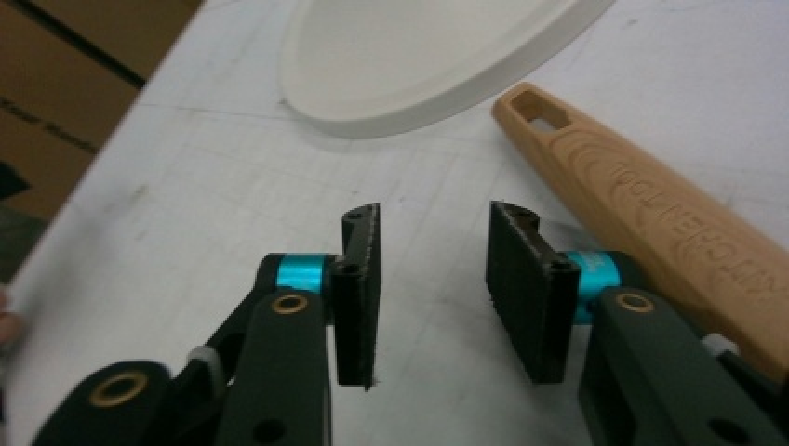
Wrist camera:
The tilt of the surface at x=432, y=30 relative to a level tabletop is 0°.
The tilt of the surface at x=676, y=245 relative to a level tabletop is 8°.
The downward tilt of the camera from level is 46°.
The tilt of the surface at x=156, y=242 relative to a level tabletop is 0°.
